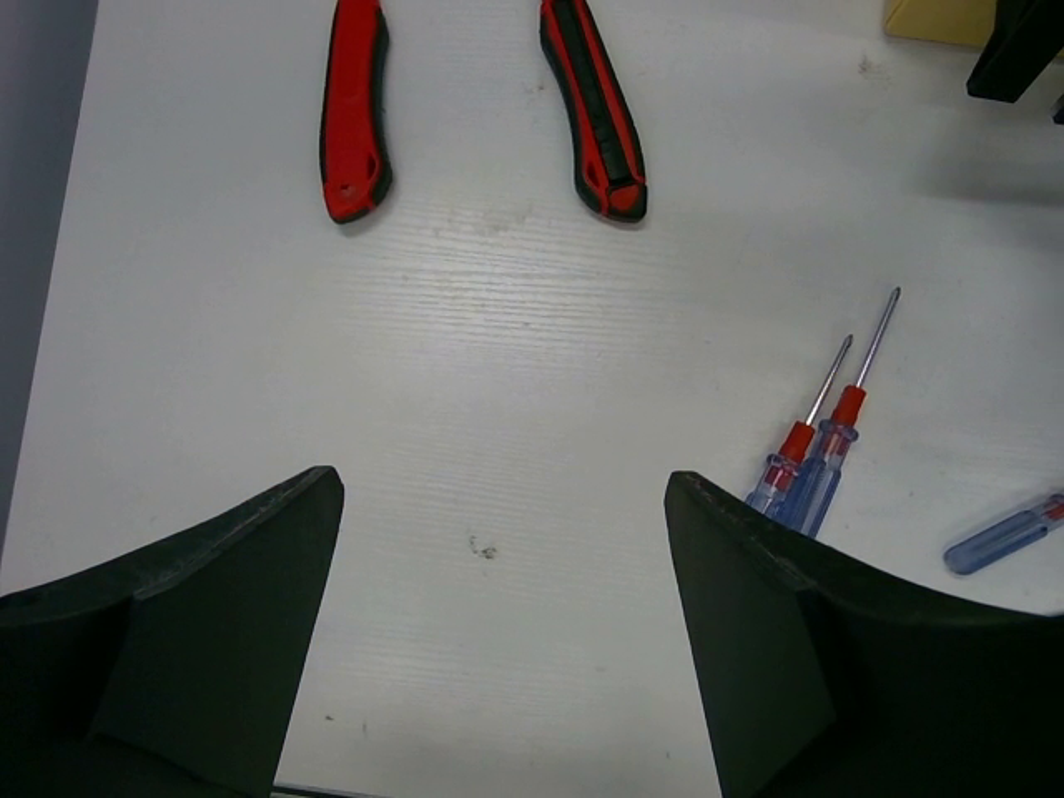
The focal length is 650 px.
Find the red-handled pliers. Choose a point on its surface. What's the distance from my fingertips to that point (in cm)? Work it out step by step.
Where the fingertips would meet: pixel (501, 484), depth: about 14.9 cm
Red-handled pliers: pixel (354, 117), depth: about 37.0 cm
Forward = object depth - fingertip depth = 37.0 - 14.9 = 22.1 cm
Right of the fingertips: about -9.2 cm
Down from the fingertips: about -18.5 cm
Total distance = sqrt(forward^2 + right^2 + down^2) = sqrt(22.1^2 + (-9.2)^2 + (-18.5)^2) = 30.3 cm
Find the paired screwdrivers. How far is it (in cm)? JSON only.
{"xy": [815, 466], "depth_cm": 34.2}
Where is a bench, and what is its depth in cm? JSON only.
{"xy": [499, 366], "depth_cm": 37.0}
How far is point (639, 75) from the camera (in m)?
0.383
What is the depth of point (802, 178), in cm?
37.0
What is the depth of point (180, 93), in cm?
40.0
